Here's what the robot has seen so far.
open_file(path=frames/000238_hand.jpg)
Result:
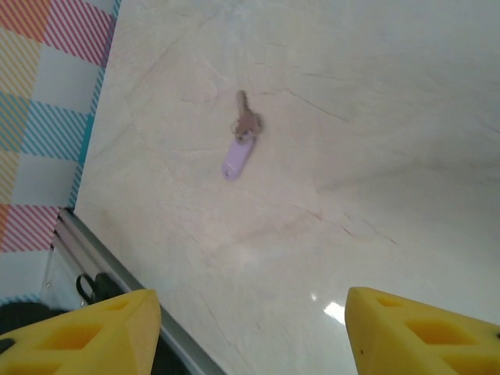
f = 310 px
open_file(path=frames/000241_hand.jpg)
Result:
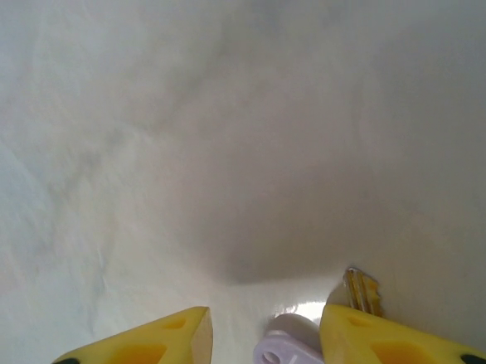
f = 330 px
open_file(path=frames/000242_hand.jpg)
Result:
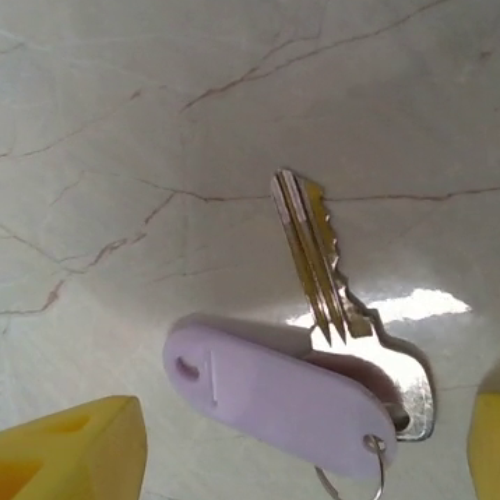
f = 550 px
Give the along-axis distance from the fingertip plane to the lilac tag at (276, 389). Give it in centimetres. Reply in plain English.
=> 1.2 centimetres more.
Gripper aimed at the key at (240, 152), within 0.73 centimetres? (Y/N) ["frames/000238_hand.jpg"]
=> N.
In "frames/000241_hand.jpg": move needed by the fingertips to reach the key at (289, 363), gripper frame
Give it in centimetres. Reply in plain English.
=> Looks like 0.7 centimetres right, 1.5 centimetres down and 0.2 centimetres back.
